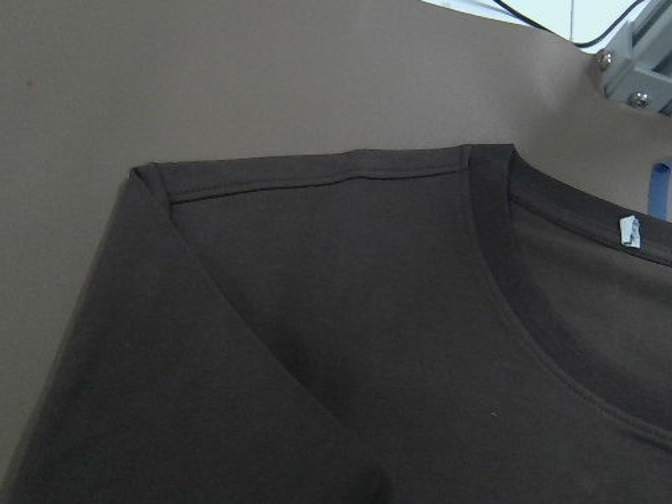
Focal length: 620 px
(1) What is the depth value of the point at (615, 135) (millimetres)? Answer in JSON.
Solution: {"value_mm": 301}
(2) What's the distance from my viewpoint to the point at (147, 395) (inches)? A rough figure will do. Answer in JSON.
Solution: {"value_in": 8}
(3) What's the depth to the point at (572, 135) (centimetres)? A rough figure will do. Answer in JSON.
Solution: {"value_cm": 30}
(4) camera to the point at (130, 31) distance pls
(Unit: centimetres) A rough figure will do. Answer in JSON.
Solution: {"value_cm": 27}
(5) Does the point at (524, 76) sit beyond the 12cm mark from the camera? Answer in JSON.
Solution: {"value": true}
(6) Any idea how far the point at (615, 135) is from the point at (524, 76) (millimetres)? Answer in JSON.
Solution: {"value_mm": 53}
